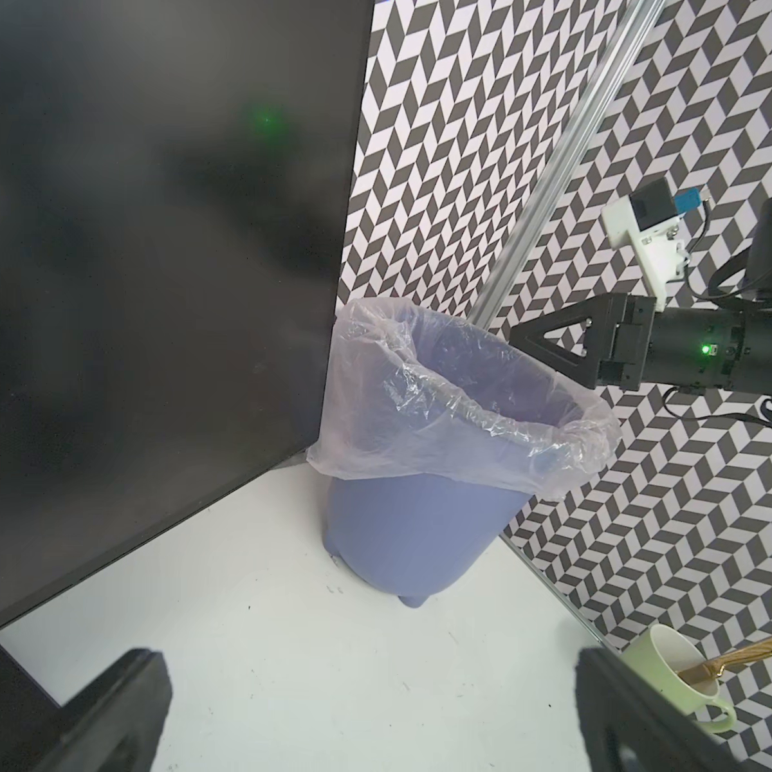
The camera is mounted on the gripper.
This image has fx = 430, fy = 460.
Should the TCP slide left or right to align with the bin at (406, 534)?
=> Right.
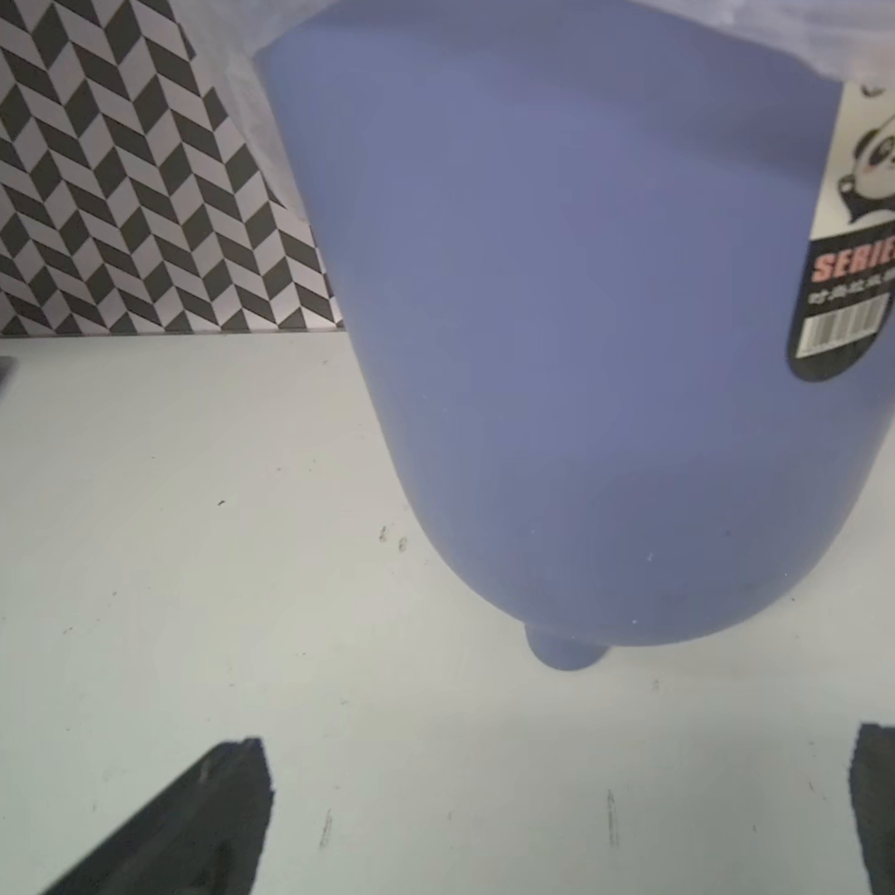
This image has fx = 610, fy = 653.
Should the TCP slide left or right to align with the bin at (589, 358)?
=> Right.
